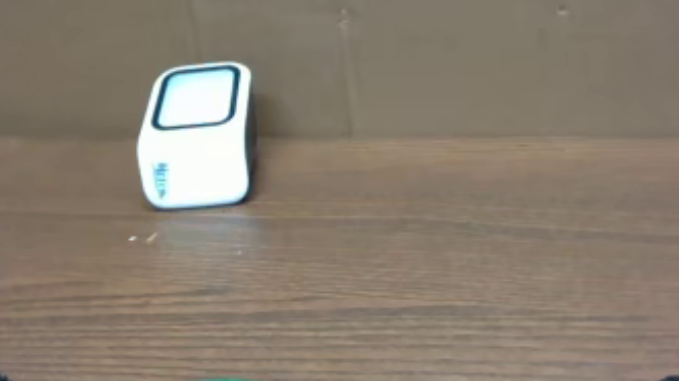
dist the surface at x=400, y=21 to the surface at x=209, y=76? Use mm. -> Somewhere around 179 mm.
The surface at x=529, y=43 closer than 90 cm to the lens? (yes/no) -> Yes.
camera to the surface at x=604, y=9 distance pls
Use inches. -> 21.4 in, roughly.
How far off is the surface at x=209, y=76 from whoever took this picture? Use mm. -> 589 mm from the camera.
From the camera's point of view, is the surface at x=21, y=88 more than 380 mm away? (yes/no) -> Yes.
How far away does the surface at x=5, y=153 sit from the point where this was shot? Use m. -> The surface at x=5, y=153 sits about 0.713 m away.
